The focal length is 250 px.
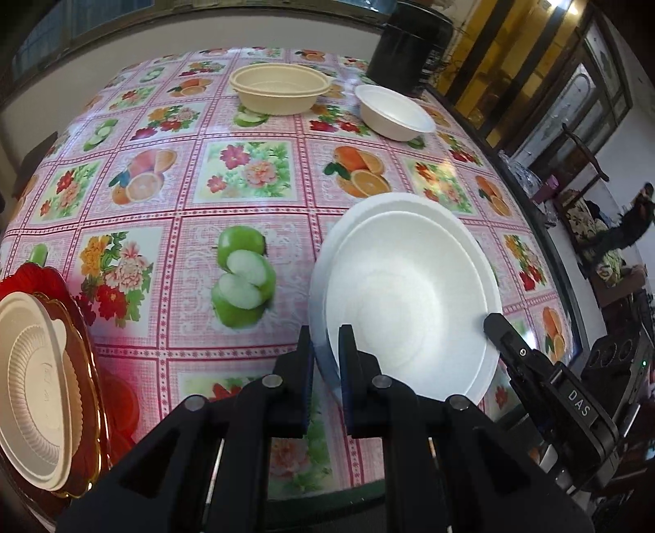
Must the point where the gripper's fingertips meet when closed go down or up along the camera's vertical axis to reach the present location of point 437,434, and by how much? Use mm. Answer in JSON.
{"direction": "down", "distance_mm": 18}

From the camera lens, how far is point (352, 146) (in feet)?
0.951

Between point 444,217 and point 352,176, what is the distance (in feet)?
0.443

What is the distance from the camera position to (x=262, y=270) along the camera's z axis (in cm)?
18.7

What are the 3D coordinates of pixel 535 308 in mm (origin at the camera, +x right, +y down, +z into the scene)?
(274, 49, 239)

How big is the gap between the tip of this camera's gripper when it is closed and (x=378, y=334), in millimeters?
43

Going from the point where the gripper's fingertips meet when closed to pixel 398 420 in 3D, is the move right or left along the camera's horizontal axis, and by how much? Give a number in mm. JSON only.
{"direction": "right", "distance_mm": 20}

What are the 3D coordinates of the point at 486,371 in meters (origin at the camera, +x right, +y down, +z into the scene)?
(0.107, 0.066, 0.132)

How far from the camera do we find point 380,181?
0.880ft

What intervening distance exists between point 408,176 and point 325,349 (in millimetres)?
257

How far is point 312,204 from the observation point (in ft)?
0.750

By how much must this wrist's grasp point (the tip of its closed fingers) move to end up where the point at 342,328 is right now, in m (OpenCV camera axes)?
(0.009, -0.009, -0.019)

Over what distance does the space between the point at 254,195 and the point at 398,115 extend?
291 millimetres

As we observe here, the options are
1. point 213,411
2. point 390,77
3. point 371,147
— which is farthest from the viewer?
point 390,77

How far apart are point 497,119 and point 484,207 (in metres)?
1.370

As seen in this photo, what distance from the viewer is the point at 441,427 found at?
6.1cm

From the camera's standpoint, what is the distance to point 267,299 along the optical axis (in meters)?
0.177

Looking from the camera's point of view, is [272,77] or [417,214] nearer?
[417,214]

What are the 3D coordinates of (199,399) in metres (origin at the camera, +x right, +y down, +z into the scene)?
(-0.039, 0.040, 0.064)

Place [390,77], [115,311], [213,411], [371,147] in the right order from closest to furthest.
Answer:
[213,411] < [115,311] < [371,147] < [390,77]

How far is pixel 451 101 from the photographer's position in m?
1.122

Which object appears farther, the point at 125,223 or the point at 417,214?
the point at 125,223

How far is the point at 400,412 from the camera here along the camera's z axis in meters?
0.061

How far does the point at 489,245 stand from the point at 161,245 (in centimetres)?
35.4

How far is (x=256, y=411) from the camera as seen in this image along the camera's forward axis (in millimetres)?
61

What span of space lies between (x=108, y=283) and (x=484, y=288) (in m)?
0.294

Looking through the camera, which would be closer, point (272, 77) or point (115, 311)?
point (115, 311)
